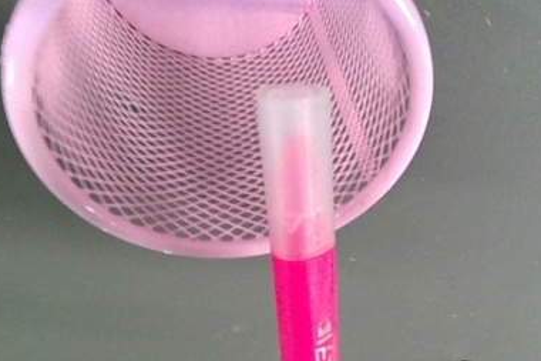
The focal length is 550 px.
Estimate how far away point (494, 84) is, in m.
0.248
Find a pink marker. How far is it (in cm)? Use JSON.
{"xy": [295, 113], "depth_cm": 10.6}
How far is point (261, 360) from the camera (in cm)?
38.8
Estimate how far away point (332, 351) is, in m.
0.138
